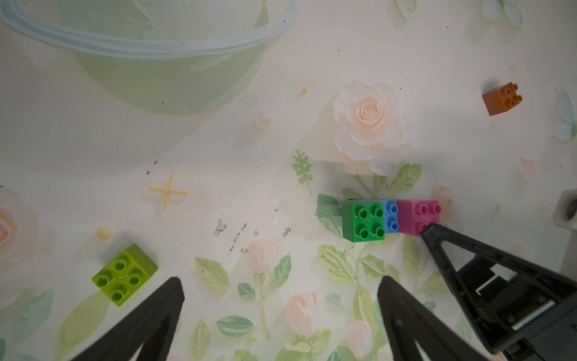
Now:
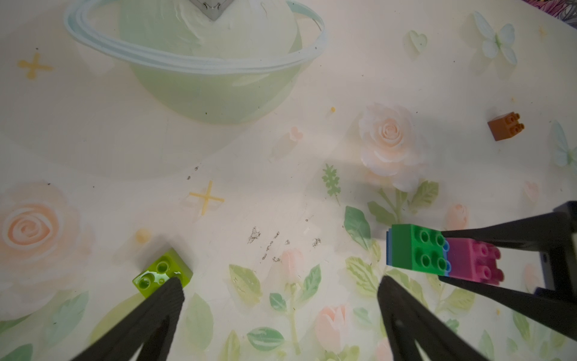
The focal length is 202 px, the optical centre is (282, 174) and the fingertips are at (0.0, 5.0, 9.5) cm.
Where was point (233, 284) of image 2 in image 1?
[200, 276]
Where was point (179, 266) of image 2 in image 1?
[139, 262]
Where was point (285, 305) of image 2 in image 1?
[254, 294]
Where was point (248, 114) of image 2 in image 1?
[210, 101]
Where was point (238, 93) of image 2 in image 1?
[197, 78]
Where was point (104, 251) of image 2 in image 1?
[65, 249]
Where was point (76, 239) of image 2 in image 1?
[35, 239]
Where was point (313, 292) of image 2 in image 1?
[283, 280]
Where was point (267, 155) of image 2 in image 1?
[231, 144]
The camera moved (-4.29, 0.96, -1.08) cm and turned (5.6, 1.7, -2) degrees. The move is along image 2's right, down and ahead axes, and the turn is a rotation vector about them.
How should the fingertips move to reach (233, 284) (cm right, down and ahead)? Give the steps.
In image 1: (200, 276)
Lens distortion: small
Corrected for the turn = (200, 276) rotated by (-5.6, -1.7, 2) degrees = (184, 300)
Parallax in x = 184 − 233 = -49 px
Pixels from centre = 184 − 282 = -98 px
Depth = (focal length × move right − pixels from centre × move ahead) ÷ parallax = (202 × (-4.29) − (-98) × (-1.08)) ÷ (-49) = (-866.58 − 105.84) ÷ (-49) = -972.42 ÷ (-49) = 19.8 cm
Right of the camera ≈ -4.8 cm
Down from the camera ≈ 10.0 cm
From the fingertips = (right, down, depth) − fingertips = (-4.8, 10.0, 19.8) − (0.0, 5.0, 9.5) = (-4.8, 5.0, 10.3) cm
Between the fingers? no
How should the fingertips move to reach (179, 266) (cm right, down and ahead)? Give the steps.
In image 1: (139, 262)
Lens distortion: small
Corrected for the turn = (139, 262) rotated by (-5.6, -1.7, 2) degrees = (119, 283)
Parallax in x = 119 − 179 = -60 px
Pixels from centre = 119 − 282 = -163 px
Depth = (focal length × move right − pixels from centre × move ahead) ÷ parallax = (202 × (-4.29) − (-163) × (-1.08)) ÷ (-60) = (-866.58 − 176.04) ÷ (-60) = -1042.62 ÷ (-60) = 17.4 cm
Right of the camera ≈ -8.9 cm
Down from the camera ≈ 7.3 cm
From the fingertips = (right, down, depth) − fingertips = (-8.9, 7.3, 17.4) − (0.0, 5.0, 9.5) = (-8.9, 2.3, 7.9) cm
Between the fingers? no
